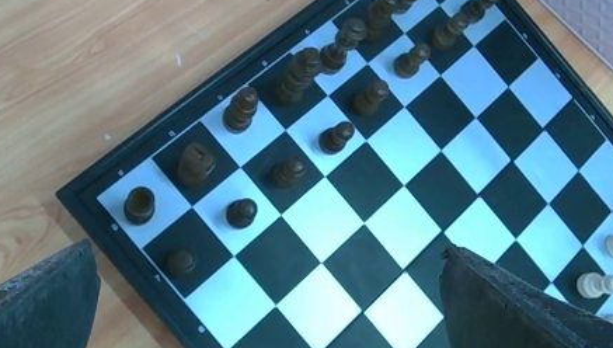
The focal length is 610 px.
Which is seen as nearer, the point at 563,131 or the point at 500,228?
the point at 500,228

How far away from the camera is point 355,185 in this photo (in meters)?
0.36

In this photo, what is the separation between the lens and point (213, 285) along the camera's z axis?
323 mm

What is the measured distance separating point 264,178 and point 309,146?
0.03 m

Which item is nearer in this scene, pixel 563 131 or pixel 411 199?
pixel 411 199

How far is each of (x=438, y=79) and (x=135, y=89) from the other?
18.9 centimetres

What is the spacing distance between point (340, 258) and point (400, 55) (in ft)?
0.45

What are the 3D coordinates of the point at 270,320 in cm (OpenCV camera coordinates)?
(-2.0, 8.0, 32.8)

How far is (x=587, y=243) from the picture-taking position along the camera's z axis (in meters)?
0.40

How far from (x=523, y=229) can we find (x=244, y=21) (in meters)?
0.22

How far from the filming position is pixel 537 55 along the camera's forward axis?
0.42m

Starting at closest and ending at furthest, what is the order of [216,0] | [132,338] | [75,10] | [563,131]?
[132,338] < [75,10] < [216,0] < [563,131]

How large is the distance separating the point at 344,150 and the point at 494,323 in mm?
251

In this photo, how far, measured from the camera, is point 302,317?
1.095 feet

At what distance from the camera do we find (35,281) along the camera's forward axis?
0.361 ft

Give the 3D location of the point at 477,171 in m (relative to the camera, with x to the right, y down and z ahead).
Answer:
(0.107, -0.001, 0.387)

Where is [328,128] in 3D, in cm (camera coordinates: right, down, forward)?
(1.3, -2.6, 35.7)

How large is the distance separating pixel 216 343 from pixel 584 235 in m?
0.25

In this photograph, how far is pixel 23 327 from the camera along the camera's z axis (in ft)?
0.33

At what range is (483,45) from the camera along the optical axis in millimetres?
411

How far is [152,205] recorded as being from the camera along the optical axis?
0.994ft

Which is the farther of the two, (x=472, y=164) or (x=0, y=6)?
(x=472, y=164)

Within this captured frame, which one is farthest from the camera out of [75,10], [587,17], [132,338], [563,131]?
[587,17]
